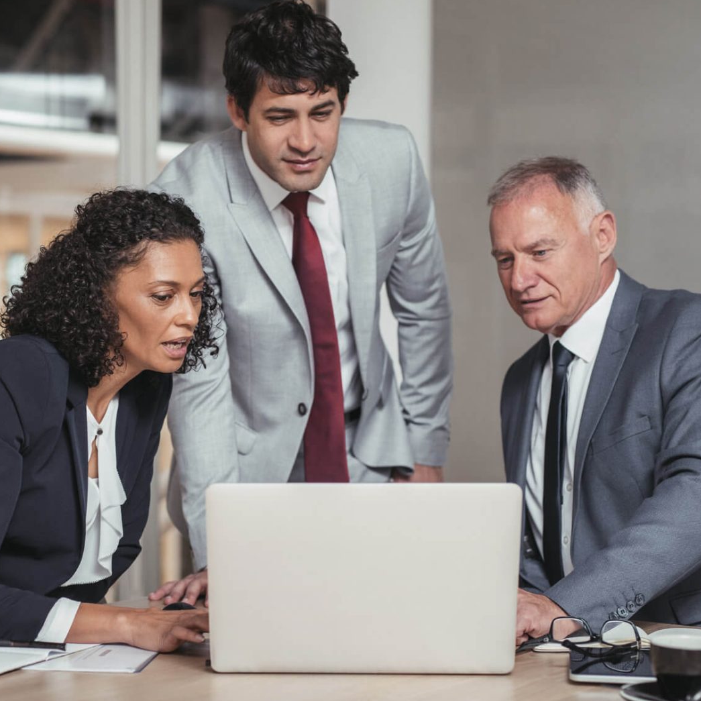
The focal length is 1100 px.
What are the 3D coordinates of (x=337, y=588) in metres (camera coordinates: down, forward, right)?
(0.32, 1.49, -0.02)

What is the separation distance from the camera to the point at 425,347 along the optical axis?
2.82 m

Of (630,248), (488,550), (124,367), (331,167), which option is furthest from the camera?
(630,248)

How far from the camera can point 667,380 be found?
2126 mm

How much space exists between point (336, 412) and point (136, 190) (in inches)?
28.4

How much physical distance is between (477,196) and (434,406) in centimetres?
105

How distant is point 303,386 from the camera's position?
2538mm

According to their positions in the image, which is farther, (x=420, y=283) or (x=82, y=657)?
(x=420, y=283)

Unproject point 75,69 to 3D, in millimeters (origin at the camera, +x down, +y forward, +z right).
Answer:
(-1336, 5217, -1308)

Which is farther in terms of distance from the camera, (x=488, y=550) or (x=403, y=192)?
(x=403, y=192)

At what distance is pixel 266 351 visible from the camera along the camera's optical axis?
252 cm

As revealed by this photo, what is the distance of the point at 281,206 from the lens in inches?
100

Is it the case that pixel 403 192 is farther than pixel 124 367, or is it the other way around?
pixel 403 192

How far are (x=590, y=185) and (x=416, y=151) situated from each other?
0.54 metres

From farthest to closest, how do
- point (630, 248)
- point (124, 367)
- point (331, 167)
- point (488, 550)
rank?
point (630, 248) > point (331, 167) > point (124, 367) > point (488, 550)

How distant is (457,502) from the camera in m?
1.47

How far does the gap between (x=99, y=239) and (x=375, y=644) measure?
96 cm

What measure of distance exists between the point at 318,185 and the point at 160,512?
2.47 m

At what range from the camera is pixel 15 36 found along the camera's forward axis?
5415 mm

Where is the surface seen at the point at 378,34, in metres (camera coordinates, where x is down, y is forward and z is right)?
(-1.05, 3.65, 0.09)

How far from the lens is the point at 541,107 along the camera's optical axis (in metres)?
3.52

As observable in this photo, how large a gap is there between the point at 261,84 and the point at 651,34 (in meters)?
1.54

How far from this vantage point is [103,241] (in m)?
2.05
